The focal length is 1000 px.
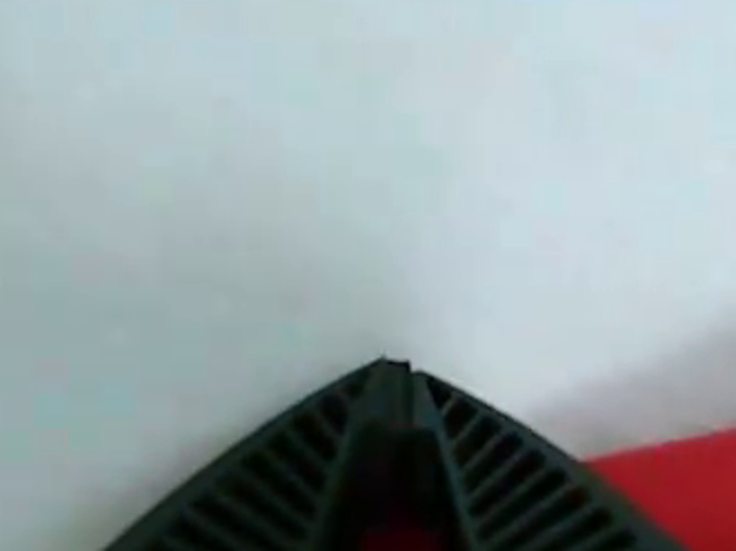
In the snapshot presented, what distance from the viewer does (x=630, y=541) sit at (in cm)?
9.3

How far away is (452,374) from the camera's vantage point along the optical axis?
122 mm

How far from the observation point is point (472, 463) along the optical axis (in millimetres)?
106

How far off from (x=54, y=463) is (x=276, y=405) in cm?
2.7

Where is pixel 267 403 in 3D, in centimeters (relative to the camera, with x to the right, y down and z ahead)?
(-1.2, 1.5, 12.3)

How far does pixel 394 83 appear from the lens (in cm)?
11.9

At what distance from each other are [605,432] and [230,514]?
4.8 cm

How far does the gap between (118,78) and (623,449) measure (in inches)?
2.96

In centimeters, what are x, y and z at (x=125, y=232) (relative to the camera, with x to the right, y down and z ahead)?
(-2.8, -0.5, 12.1)

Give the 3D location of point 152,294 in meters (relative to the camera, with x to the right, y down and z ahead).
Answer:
(-0.025, 0.002, 0.122)

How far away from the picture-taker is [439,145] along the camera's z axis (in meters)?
0.12

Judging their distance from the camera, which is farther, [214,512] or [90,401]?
[90,401]

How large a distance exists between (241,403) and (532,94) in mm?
51

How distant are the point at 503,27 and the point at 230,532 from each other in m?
0.07

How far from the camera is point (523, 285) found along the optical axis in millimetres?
121

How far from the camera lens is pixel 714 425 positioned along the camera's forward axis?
12.3 centimetres

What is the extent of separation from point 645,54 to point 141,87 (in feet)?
0.20

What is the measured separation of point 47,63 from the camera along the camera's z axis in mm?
119

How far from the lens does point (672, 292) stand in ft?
0.40
